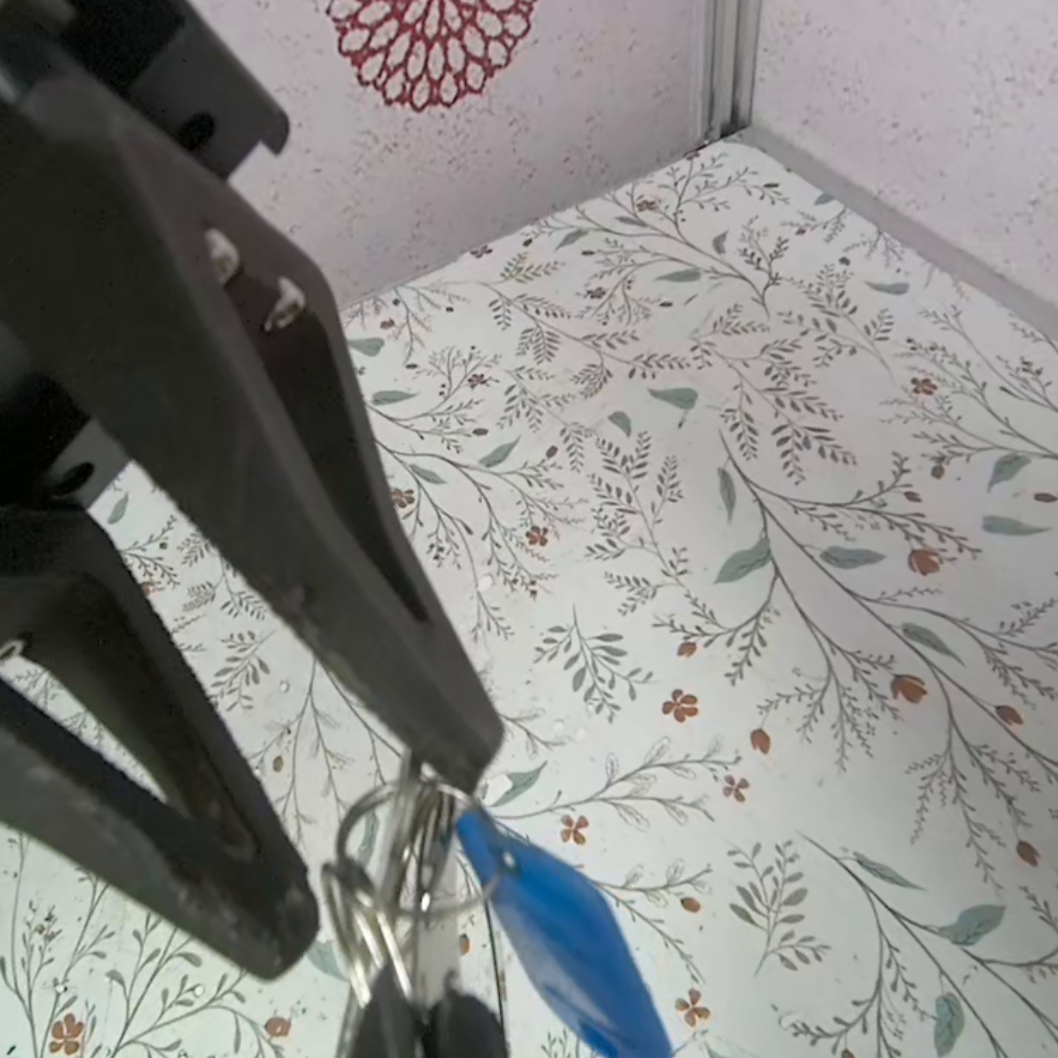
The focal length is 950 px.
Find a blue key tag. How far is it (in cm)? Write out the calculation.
Pixel: (555, 915)
Opposite edges: (523, 967), (616, 918)
Size in pixels = sqrt((616 - 523)^2 + (967 - 918)^2) = 105 px
True size ≈ 1.3 cm
Distance = focal length * true size / size in pixels = 950 * 1.3 / 105 = 11.8 cm
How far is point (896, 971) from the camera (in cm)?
37.4
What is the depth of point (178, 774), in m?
0.136
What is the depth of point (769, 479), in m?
0.542
